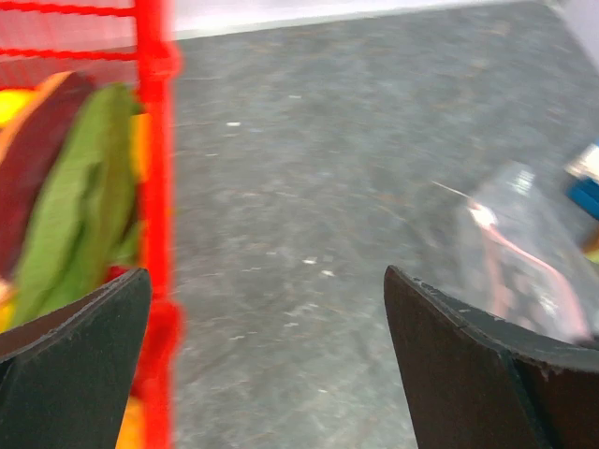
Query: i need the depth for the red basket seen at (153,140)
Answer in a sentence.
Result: The depth at the red basket seen at (153,140) is 9.0 in.
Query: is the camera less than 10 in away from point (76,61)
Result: no
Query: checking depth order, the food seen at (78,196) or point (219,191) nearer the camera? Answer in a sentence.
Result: The nearer to the camera, of the food seen at (78,196) and point (219,191), is the food seen at (78,196).
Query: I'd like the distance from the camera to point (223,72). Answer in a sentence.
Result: Point (223,72) lies at roughly 21.5 in from the camera.
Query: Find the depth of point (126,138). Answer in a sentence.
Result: The depth at point (126,138) is 12.2 in.
